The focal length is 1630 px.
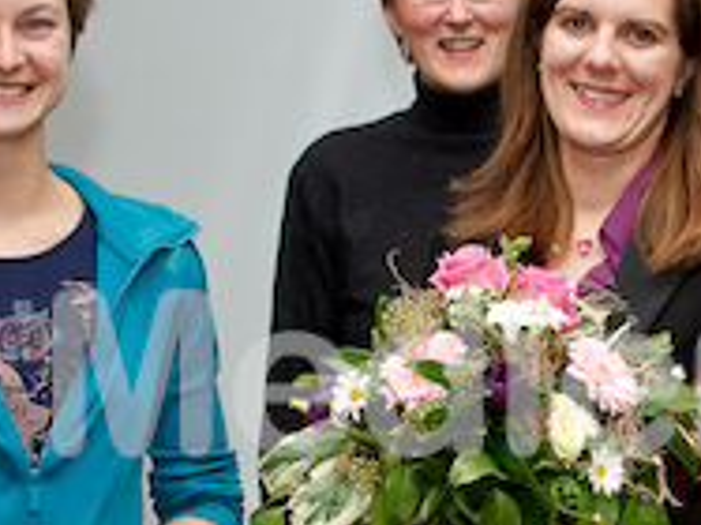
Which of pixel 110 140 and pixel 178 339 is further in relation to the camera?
pixel 110 140

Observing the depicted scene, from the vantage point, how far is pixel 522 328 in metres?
1.65

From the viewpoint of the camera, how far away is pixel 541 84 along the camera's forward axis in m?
2.06

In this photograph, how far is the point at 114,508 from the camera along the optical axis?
77.7 inches

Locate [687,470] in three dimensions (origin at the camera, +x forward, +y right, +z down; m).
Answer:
(1.76, 0.37, 0.23)

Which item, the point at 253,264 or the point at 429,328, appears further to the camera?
the point at 253,264

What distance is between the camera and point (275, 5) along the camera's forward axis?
402cm

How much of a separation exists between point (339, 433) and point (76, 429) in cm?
34

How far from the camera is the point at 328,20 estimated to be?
13.1 ft

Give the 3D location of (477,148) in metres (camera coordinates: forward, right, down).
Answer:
(2.31, 0.18, -0.16)

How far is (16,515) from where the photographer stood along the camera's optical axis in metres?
1.92

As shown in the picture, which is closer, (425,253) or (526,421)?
(526,421)

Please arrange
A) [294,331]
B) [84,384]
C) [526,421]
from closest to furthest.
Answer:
1. [526,421]
2. [84,384]
3. [294,331]

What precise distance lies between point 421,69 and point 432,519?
89cm

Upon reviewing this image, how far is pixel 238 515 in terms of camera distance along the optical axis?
2.12m

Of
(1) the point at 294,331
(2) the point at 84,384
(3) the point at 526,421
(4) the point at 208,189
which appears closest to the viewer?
(3) the point at 526,421

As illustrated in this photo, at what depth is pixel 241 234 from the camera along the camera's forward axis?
410 cm

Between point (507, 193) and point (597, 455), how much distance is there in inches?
20.9

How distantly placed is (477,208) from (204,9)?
2.11 meters

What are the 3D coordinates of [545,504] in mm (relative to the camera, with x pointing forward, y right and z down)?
(1643, 198, 247)

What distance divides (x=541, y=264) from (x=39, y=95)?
627 millimetres

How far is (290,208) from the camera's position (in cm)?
237

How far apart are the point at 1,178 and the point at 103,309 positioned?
7.7 inches
